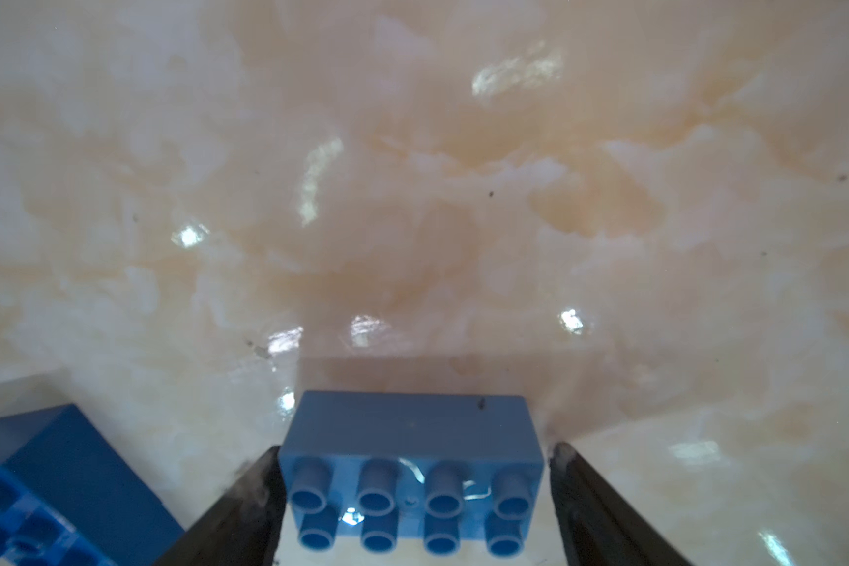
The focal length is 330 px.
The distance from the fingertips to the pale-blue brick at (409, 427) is 0.019 m.
